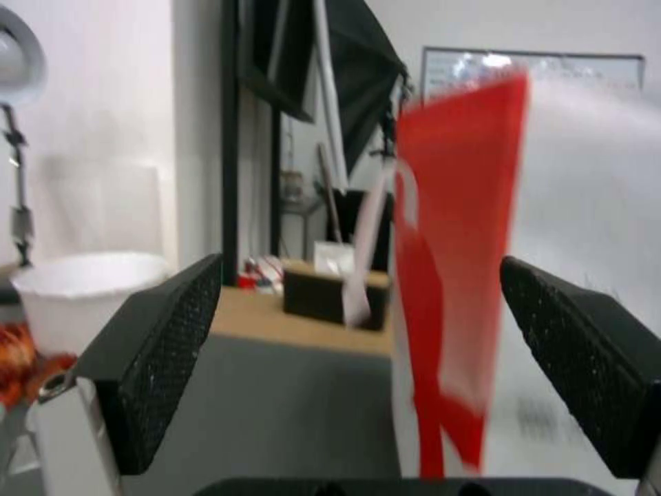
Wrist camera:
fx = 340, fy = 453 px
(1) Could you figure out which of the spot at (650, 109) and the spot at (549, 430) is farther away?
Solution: the spot at (549, 430)
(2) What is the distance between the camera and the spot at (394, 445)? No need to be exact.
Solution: 41 centimeters
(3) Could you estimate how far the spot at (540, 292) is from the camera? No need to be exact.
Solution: 10 centimeters
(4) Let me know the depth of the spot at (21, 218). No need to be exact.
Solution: 74 centimeters
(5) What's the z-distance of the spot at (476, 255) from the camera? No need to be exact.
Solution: 15 centimeters
